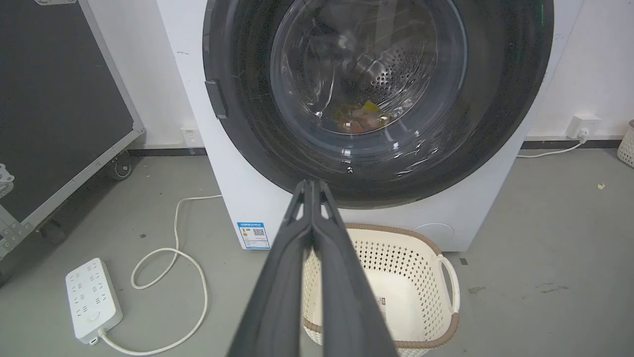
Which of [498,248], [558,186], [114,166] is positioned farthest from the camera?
[114,166]

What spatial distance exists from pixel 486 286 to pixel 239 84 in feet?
2.35

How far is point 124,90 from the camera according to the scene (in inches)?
38.38

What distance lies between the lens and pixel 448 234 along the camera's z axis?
23.33 inches

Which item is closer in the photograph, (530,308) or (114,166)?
(530,308)

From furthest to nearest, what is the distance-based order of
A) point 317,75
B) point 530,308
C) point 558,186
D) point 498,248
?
1. point 558,186
2. point 498,248
3. point 530,308
4. point 317,75

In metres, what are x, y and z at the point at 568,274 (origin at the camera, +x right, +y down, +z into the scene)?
(0.648, 0.260, 0.587)

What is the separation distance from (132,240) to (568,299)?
48.30 inches

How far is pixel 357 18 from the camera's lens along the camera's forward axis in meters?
0.36

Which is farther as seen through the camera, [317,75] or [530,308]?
[530,308]

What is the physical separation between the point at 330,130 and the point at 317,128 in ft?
0.09

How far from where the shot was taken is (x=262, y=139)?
1.421ft

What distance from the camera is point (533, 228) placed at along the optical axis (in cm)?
71.0

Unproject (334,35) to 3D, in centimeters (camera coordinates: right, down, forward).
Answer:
(2.8, -21.7, 37.8)

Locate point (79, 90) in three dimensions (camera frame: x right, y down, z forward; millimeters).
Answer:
(-815, -285, 792)

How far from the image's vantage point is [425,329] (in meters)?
0.48

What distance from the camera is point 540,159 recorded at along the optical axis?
0.97 meters

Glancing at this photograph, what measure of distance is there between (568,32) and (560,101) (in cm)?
83.6

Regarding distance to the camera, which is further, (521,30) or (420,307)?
(420,307)

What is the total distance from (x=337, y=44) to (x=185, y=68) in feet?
0.82

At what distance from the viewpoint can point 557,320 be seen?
50.7cm

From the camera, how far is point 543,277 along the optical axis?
0.59 metres

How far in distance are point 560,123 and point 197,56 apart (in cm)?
133.9
